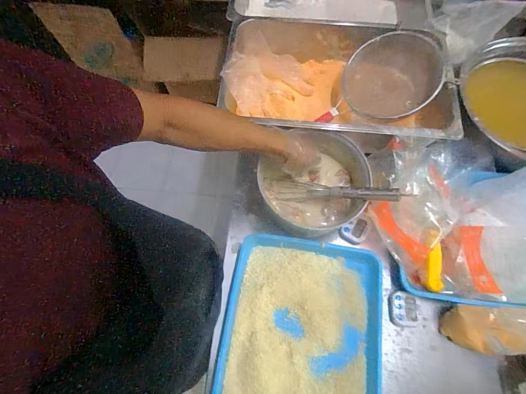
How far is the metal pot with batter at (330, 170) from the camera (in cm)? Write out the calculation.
Edge pixels: (256, 181), (372, 181)
Physical span ≈ 26.1 cm
Apparent span = 372 − 256 = 116 px
Focal length ≈ 290 px
Distance = focal length × physical span / apparent span = 290 × 26.1 / 116 = 65.2 cm
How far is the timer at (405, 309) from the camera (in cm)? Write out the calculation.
Edge pixels: (403, 291), (403, 327)
Physical span ≈ 7.7 cm
Apparent span = 327 − 291 = 36 px
Distance = focal length × physical span / apparent span = 290 × 7.7 / 36 = 62.0 cm
